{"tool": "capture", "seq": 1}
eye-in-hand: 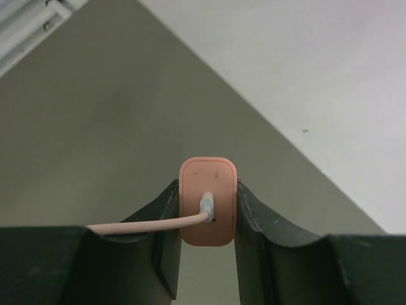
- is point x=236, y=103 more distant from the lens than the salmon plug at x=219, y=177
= Yes.
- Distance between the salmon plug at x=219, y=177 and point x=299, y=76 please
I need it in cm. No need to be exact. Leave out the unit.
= 19
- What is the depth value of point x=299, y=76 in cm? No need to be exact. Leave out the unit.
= 26
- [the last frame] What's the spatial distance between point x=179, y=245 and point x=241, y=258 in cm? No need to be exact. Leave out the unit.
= 3
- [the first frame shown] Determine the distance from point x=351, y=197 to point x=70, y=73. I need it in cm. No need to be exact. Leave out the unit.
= 42
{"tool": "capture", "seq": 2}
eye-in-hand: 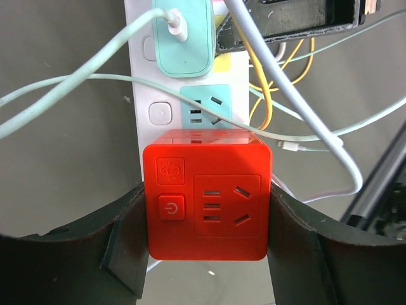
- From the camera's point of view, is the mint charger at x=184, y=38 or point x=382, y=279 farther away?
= mint charger at x=184, y=38
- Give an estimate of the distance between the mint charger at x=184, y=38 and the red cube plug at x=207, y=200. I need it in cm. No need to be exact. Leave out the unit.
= 9
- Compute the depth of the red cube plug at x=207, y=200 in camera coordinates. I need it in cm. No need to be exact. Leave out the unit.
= 11
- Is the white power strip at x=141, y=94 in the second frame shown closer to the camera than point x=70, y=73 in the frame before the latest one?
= Yes.
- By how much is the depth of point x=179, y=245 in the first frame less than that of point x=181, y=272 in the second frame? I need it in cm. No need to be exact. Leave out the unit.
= 11
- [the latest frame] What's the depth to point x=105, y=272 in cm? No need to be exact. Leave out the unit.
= 8
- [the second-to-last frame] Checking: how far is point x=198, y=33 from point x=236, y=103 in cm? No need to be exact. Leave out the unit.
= 10
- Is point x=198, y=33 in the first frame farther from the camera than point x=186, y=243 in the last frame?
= Yes.
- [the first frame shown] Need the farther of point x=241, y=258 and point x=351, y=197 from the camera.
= point x=351, y=197
